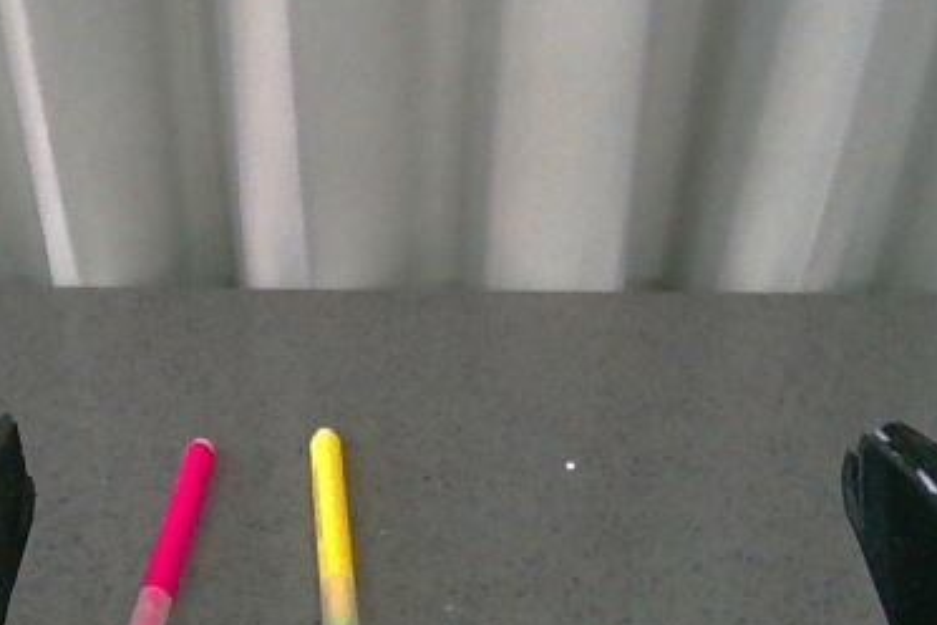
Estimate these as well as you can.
If I'm the end effector, what's the offset to the pink pen from my fingertips?
Options: right by 3.4 in, up by 11.3 in, forward by 9.5 in | left by 3.4 in, down by 11.3 in, forward by 9.5 in | left by 3.4 in, up by 11.3 in, forward by 9.5 in | right by 3.4 in, down by 11.3 in, forward by 9.5 in

left by 3.4 in, down by 11.3 in, forward by 9.5 in

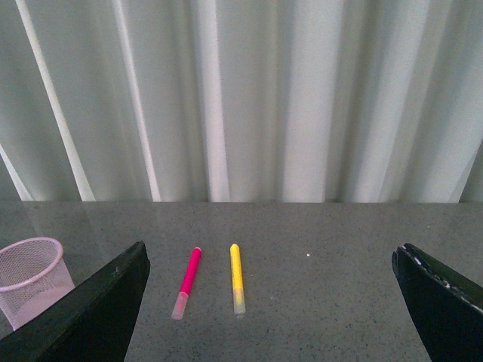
If I'm the end effector, what's the offset to the pink pen from my fingertips?
Options: right by 3.6 in, down by 11.3 in, forward by 9.0 in | right by 3.6 in, up by 11.3 in, forward by 9.0 in | left by 3.6 in, down by 11.3 in, forward by 9.0 in | left by 3.6 in, up by 11.3 in, forward by 9.0 in

left by 3.6 in, down by 11.3 in, forward by 9.0 in

